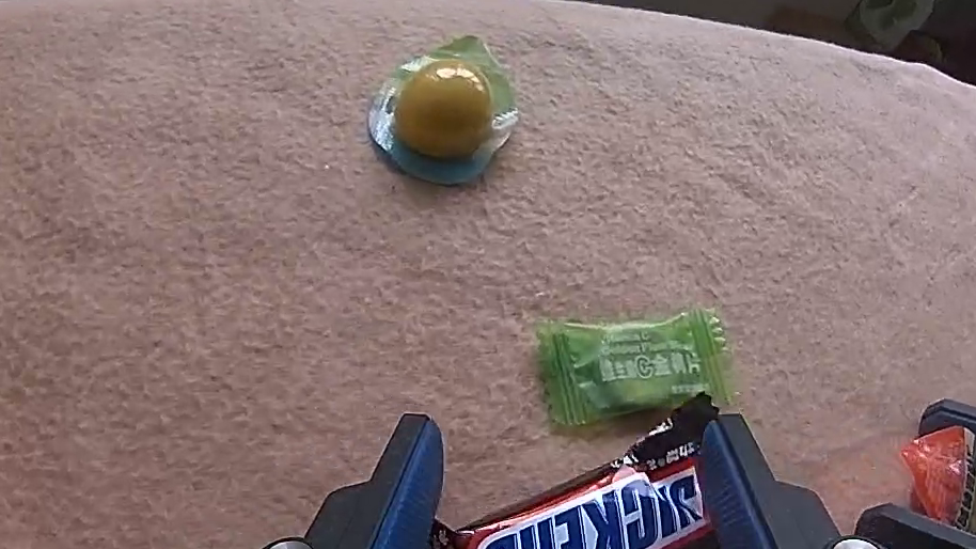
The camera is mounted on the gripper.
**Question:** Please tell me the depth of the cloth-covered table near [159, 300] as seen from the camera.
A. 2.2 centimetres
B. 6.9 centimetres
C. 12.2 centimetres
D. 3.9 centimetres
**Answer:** C. 12.2 centimetres

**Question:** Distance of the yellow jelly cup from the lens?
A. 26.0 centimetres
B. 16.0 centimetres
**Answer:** B. 16.0 centimetres

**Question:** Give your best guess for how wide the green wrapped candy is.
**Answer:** 2.2 centimetres.

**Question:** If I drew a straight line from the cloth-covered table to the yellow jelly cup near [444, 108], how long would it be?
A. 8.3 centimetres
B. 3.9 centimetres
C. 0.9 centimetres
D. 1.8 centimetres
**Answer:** A. 8.3 centimetres

